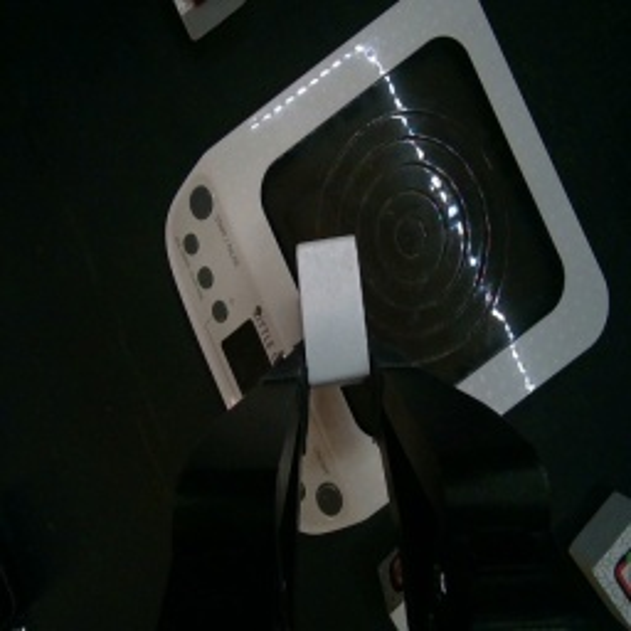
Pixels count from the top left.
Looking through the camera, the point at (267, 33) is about 212 mm away.
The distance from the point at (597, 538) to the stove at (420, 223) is 149 mm.
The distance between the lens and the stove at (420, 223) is 198 mm.
